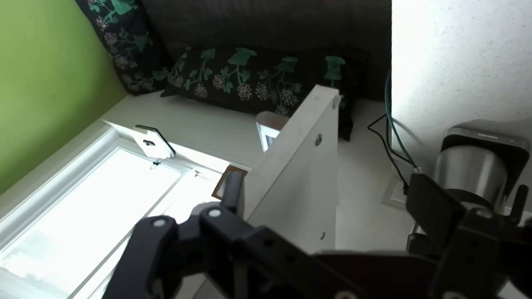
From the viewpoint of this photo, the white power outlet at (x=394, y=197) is 97.1 centimeters away.
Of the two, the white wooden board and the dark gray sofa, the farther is the dark gray sofa.
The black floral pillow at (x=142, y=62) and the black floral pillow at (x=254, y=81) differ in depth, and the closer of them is the black floral pillow at (x=254, y=81).
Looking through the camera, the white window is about 129.1 centimeters away.
